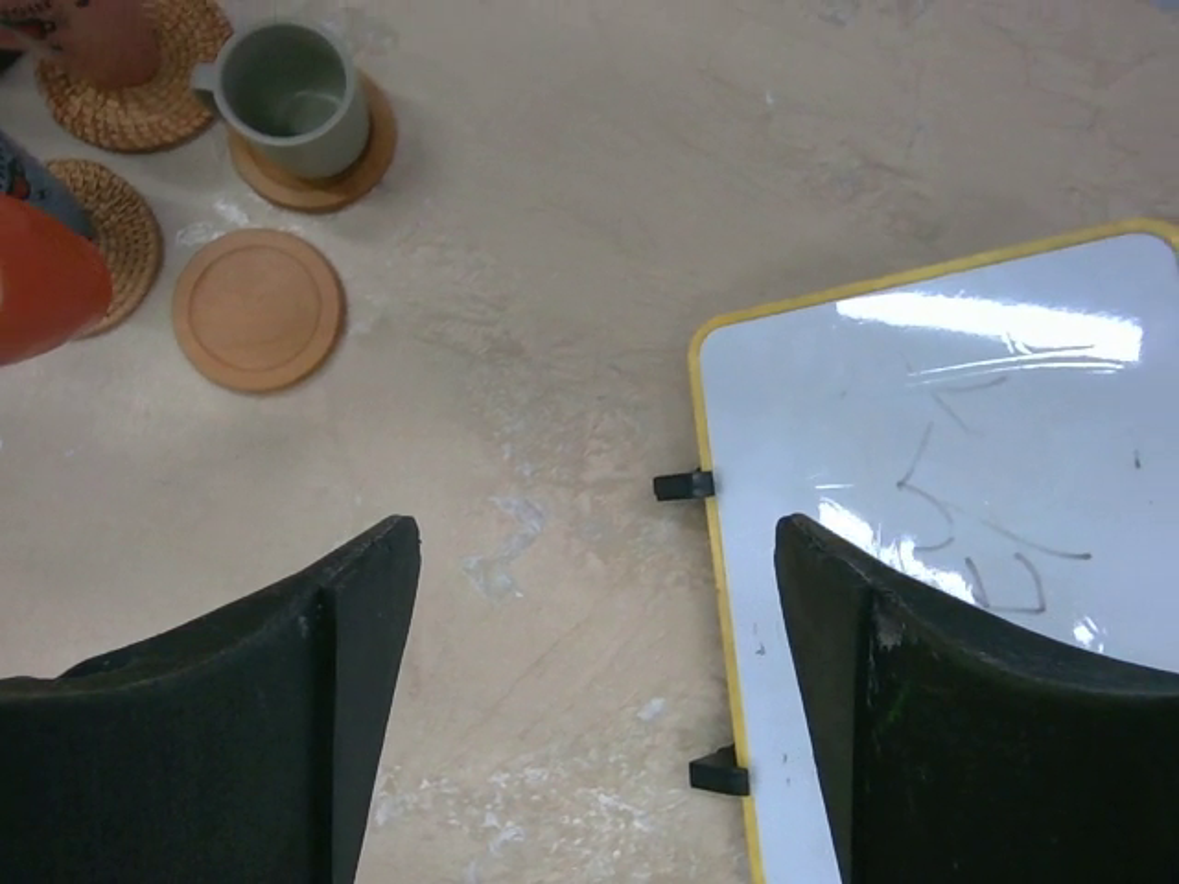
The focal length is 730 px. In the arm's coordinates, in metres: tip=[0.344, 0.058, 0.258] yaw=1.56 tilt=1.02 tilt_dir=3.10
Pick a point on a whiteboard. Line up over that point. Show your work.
Whiteboard: at (968, 415)
Where the gripper would land: (577, 538)
Gap right in the image: about 0.167 m
Gap up in the image: about 0.051 m
Image right, in the arm's axes = (cos(yaw), sin(yaw)) = (cos(1.56), sin(1.56)) = (0.011, 1.000)
Image up, in the arm's axes = (-sin(yaw), cos(yaw)) = (-1.000, 0.011)
Move = gap right * image right + gap up * image up = 0.167 * (0.011, 1.000) + 0.051 * (-1.000, 0.011) = (-0.049, 0.168) m
Target = tip + move = (0.344, 0.058) + (-0.049, 0.168) = (0.295, 0.226) m
Distance to move = sqrt((-0.049)^2 + 0.168^2) = 0.175 m
Lined up before the move (within 0.02 m)? 0.175 >= 0.02, so no
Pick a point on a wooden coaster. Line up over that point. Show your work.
Wooden coaster: at (157, 115)
Where the gripper would land: (577, 538)
Gap right in the image: about -0.233 m
Gap up in the image: about 0.233 m
Image right, in the arm's axes = (cos(yaw), sin(yaw)) = (cos(1.56), sin(1.56)) = (0.011, 1.000)
Image up, in the arm's axes = (-sin(yaw), cos(yaw)) = (-1.000, 0.011)
Move = gap right * image right + gap up * image up = -0.233 * (0.011, 1.000) + 0.233 * (-1.000, 0.011) = (-0.236, -0.230) m
Target = tip + move = (0.344, 0.058) + (-0.236, -0.230) = (0.108, -0.172) m
Distance to move = sqrt((-0.236)^2 + (-0.230)^2) = 0.330 m
Lined up before the move (within 0.02 m)? 0.330 >= 0.02, so no
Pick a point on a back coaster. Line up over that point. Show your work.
Back coaster: at (129, 240)
Where the gripper would land: (577, 538)
Gap right in the image: about -0.243 m
Gap up in the image: about 0.161 m
Image right, in the arm's axes = (cos(yaw), sin(yaw)) = (cos(1.56), sin(1.56)) = (0.011, 1.000)
Image up, in the arm's axes = (-sin(yaw), cos(yaw)) = (-1.000, 0.011)
Move = gap right * image right + gap up * image up = -0.243 * (0.011, 1.000) + 0.161 * (-1.000, 0.011) = (-0.164, -0.241) m
Target = tip + move = (0.344, 0.058) + (-0.164, -0.241) = (0.180, -0.183) m
Distance to move = sqrt((-0.164)^2 + (-0.241)^2) = 0.292 m
Lined up before the move (within 0.02 m)? 0.292 >= 0.02, so no
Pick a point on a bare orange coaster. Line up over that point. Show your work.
Bare orange coaster: at (260, 295)
Where the gripper would land: (577, 538)
Gap right in the image: about -0.171 m
Gap up in the image: about 0.131 m
Image right, in the arm's axes = (cos(yaw), sin(yaw)) = (cos(1.56), sin(1.56)) = (0.011, 1.000)
Image up, in the arm's axes = (-sin(yaw), cos(yaw)) = (-1.000, 0.011)
Move = gap right * image right + gap up * image up = -0.171 * (0.011, 1.000) + 0.131 * (-1.000, 0.011) = (-0.133, -0.170) m
Target = tip + move = (0.344, 0.058) + (-0.133, -0.170) = (0.211, -0.112) m
Distance to move = sqrt((-0.133)^2 + (-0.170)^2) = 0.216 m
Lined up before the move (within 0.02 m)? 0.216 >= 0.02, so no
